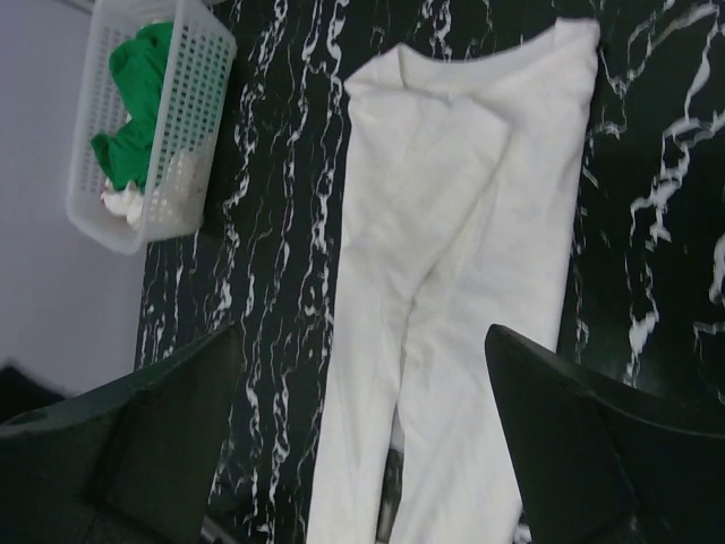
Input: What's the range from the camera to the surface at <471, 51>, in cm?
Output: It's about 39.0 cm away.
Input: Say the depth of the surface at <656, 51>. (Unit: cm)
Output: 30.4 cm or so.
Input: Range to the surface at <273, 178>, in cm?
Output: Around 54.7 cm.
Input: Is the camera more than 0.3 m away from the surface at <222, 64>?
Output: yes
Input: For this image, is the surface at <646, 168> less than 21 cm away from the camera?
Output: no
